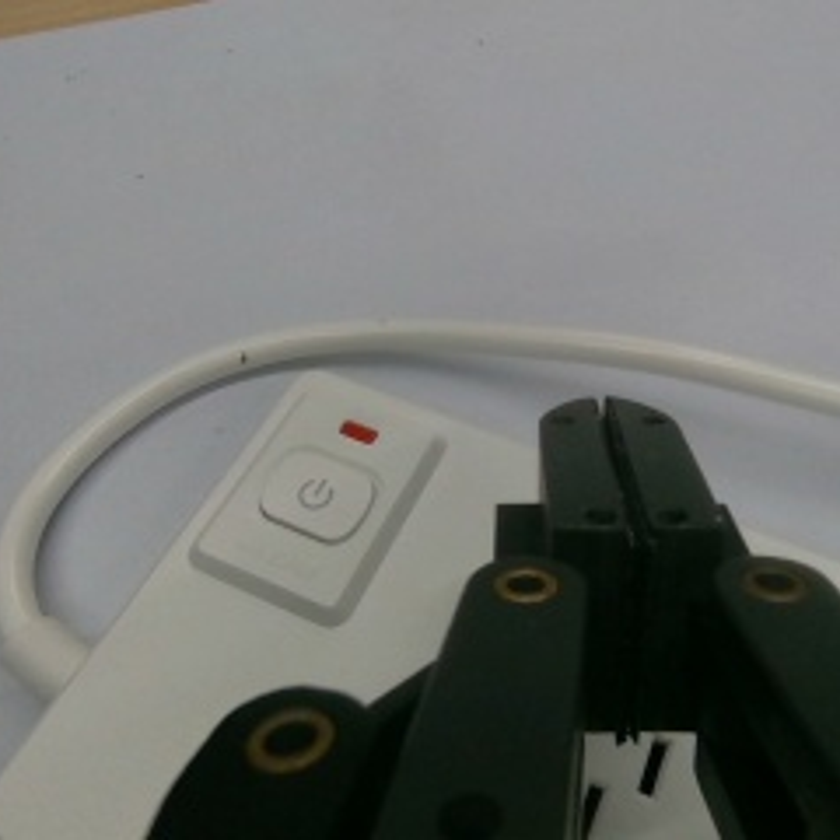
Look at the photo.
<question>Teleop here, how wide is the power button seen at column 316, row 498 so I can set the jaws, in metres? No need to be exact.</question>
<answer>about 0.02 metres</answer>
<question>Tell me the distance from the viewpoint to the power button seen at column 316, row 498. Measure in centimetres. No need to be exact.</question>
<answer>about 13 centimetres</answer>
